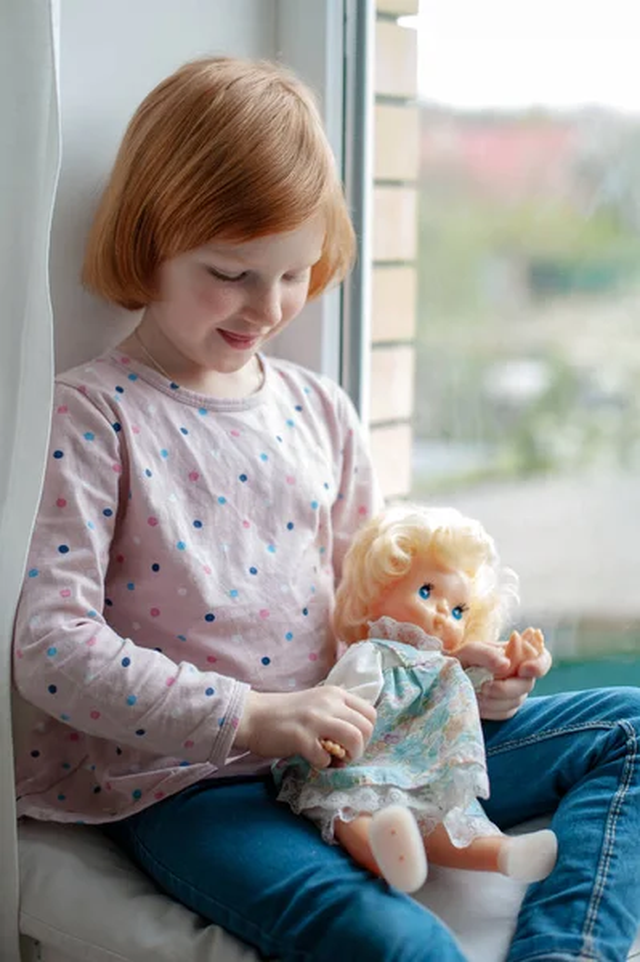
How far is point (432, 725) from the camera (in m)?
1.15
